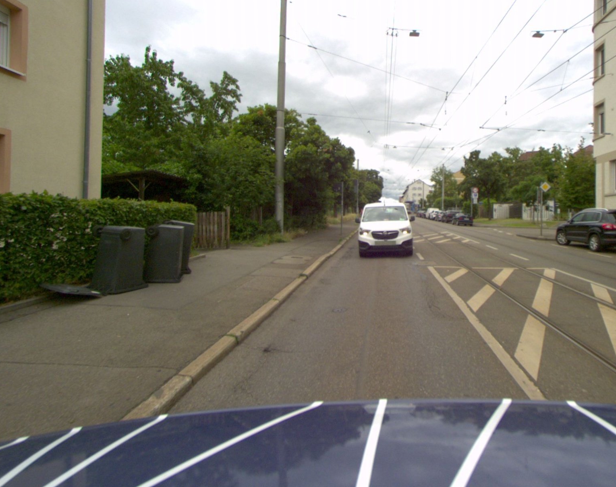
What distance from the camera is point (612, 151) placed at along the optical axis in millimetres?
15896

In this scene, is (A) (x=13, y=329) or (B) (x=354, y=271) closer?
(A) (x=13, y=329)

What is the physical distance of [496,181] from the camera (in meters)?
41.7

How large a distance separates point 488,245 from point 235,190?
11191 mm

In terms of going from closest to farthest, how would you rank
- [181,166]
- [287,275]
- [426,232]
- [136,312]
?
[136,312] → [287,275] → [181,166] → [426,232]

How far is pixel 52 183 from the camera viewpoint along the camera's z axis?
954 centimetres

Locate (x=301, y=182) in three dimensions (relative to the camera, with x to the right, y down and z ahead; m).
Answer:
(-0.10, -2.98, 18.00)

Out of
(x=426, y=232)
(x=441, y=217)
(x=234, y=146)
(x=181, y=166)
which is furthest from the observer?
(x=441, y=217)

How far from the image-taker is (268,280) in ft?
27.5

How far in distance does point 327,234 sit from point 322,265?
36.8 ft

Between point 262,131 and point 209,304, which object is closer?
point 209,304

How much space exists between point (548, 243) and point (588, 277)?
9582 millimetres

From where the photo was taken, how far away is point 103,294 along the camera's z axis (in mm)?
6384

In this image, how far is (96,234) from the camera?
6837mm

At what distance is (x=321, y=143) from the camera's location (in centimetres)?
1571

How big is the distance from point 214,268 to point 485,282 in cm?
645

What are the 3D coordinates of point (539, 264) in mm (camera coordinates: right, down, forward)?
(7217, 684, 10272)

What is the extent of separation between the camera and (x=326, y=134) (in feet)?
56.2

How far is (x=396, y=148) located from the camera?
4164cm

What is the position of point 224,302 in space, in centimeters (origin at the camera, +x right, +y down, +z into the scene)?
(-128, 96, 660)

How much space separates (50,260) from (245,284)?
3063mm

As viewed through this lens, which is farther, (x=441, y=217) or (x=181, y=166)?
(x=441, y=217)

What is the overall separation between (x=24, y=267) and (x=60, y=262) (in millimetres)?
585
